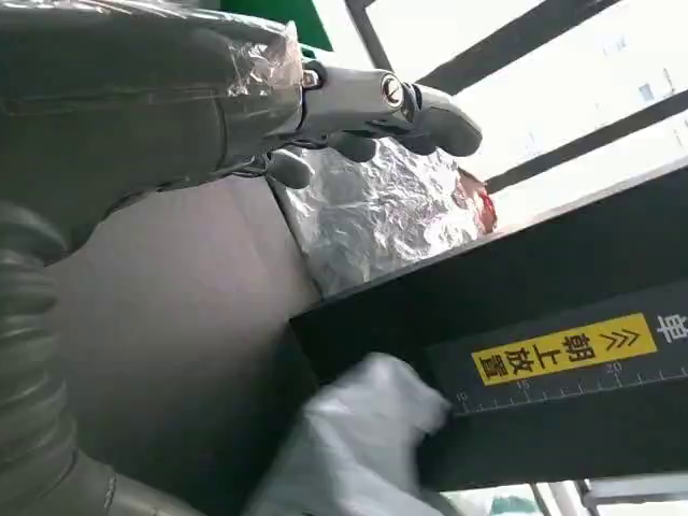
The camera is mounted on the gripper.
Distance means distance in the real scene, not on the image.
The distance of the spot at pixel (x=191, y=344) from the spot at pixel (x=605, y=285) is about 21 cm.
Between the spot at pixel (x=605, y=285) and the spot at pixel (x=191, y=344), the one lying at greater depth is the spot at pixel (x=191, y=344).
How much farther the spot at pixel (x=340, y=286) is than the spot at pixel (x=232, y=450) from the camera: 11 cm.
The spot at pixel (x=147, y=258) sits 25 cm from the camera.
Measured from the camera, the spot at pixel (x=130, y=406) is 22 cm away.
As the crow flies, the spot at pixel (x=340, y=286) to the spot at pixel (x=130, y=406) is 17 cm.
